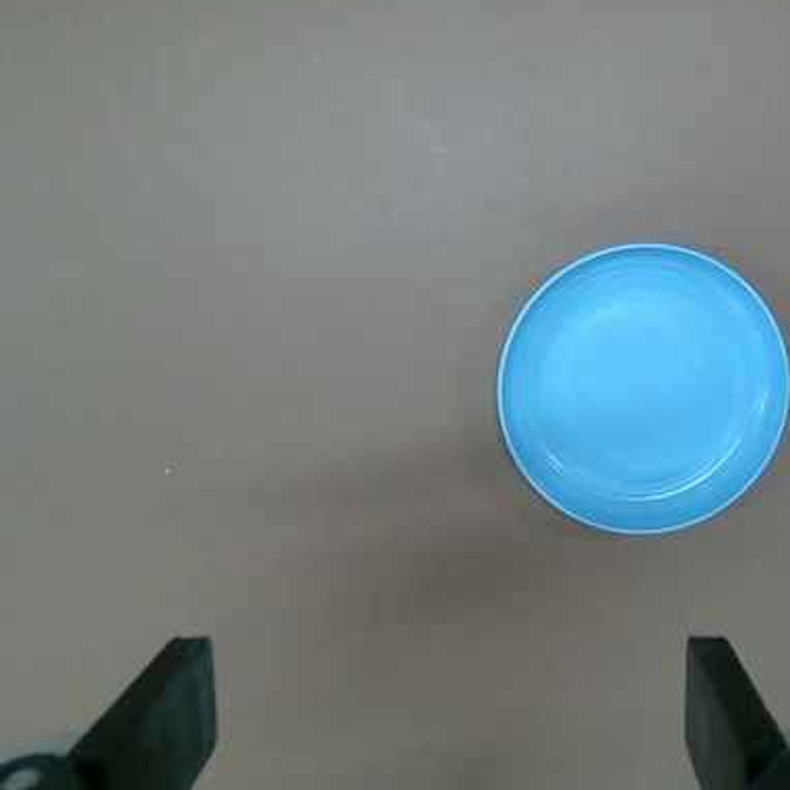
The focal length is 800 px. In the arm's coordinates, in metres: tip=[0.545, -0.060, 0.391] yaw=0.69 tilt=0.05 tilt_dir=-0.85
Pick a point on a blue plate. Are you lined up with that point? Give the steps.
Blue plate: pixel (646, 369)
Going straight down, the gripper lands at: (487, 366)
Offset right in the image ≈ 0.110 m
Offset up in the image ≈ -0.004 m
Image right, in the arm's axes = (cos(yaw), sin(yaw)) = (cos(0.69), sin(0.69)) = (0.771, 0.637)
Image up, in the arm's axes = (-sin(yaw), cos(yaw)) = (-0.637, 0.771)
Move = offset right * image right + offset up * image up = 0.110 * (0.771, 0.637) + (-0.004) * (-0.637, 0.771) = (0.087, 0.067) m
Goal = tip + move = (0.545, -0.060) + (0.087, 0.067) = (0.632, 0.007) m
Distance to move = sqrt(0.087^2 + 0.067^2) = 0.110 m
Lined up (within 0.02 m)? 0.110 >= 0.02, so no
